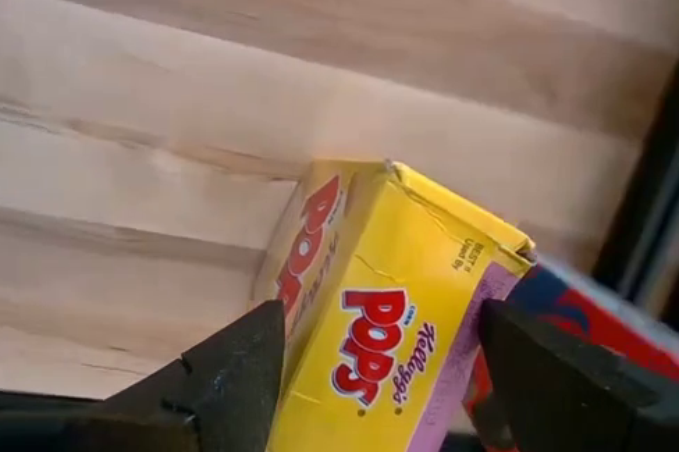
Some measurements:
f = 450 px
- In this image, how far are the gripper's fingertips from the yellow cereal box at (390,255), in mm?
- 18 millimeters
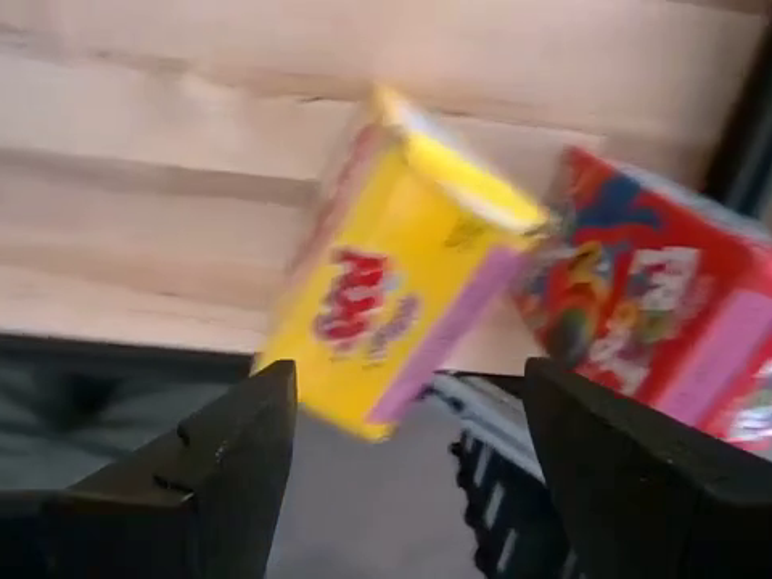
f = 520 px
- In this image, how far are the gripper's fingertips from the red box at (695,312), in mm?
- 82 millimeters
